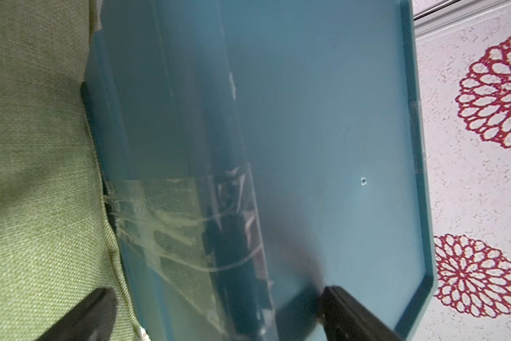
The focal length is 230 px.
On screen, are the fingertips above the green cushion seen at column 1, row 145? No.
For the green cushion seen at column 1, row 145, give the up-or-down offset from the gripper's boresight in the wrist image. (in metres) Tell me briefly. Around 0.046 m up, I think.
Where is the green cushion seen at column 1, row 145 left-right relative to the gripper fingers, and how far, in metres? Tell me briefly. Something like 0.113 m left.
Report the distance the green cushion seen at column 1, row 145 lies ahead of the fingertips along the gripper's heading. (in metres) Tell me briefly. Roughly 0.047 m ahead of the tips.
